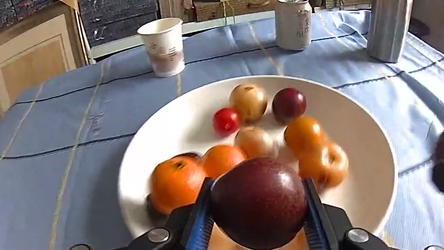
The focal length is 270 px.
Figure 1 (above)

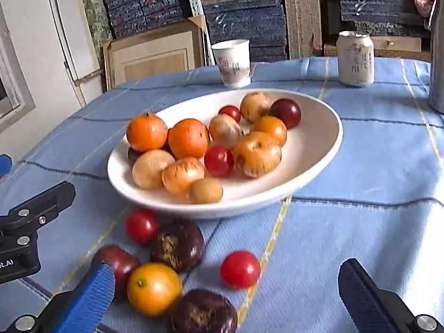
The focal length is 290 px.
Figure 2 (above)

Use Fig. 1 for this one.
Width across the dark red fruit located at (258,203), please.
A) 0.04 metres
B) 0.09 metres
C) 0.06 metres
A
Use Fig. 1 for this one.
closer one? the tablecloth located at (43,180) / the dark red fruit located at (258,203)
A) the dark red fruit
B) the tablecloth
A
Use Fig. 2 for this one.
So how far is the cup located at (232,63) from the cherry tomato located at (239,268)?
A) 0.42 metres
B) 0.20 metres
A
